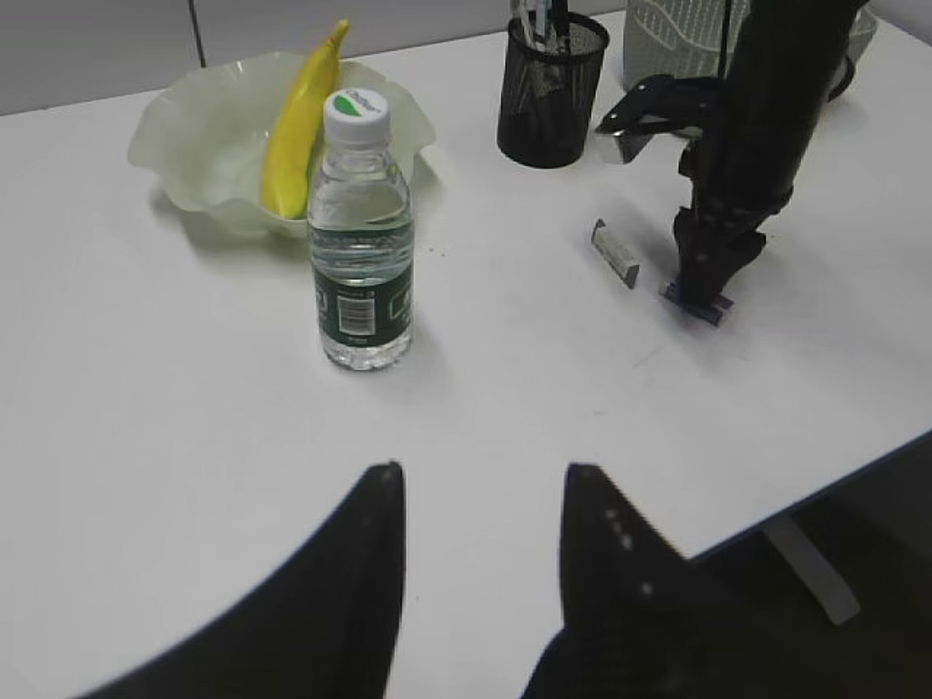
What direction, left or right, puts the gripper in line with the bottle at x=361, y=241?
left
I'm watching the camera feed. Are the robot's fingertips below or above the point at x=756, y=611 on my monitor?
above
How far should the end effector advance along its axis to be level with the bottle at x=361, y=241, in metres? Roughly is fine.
0.26 m
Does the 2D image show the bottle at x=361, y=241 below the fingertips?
no
